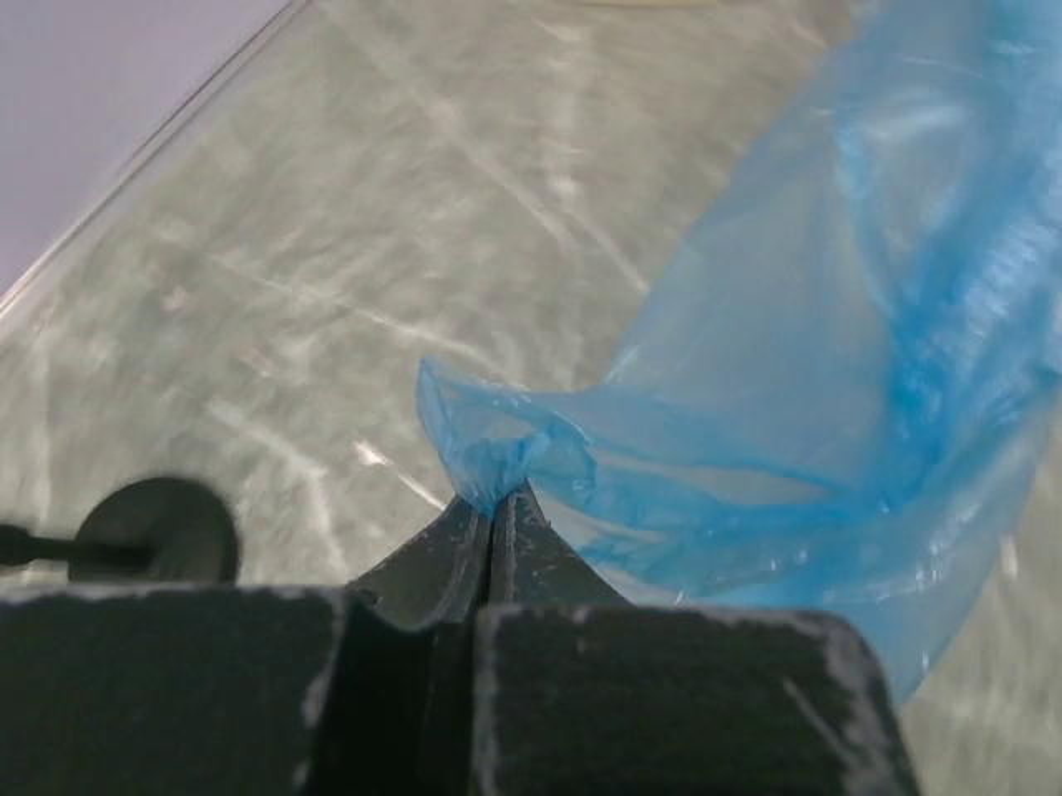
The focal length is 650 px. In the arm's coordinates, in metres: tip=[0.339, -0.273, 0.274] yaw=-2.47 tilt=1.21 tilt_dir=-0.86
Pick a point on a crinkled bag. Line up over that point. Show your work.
Crinkled bag: at (813, 430)
Spot straight below the gripper: (557, 570)
Offset right in the image ≈ 0.158 m
Offset up in the image ≈ 0.085 m
Image right, in the arm's axes = (cos(yaw), sin(yaw)) = (cos(-2.47), sin(-2.47)) = (-0.783, -0.622)
Image up, in the arm's axes = (-sin(yaw), cos(yaw)) = (0.622, -0.783)
Move = offset right × image right + offset up × image up = 0.158 × (-0.783, -0.622) + 0.085 × (0.622, -0.783) = (-0.071, -0.165) m
Goal = tip + move = (0.339, -0.273) + (-0.071, -0.165) = (0.268, -0.438) m
Length of the move = √((-0.071)² + (-0.165)²) = 0.180 m
Lined up before moving (within 0.02 m)? 0.180 ≥ 0.02, so no
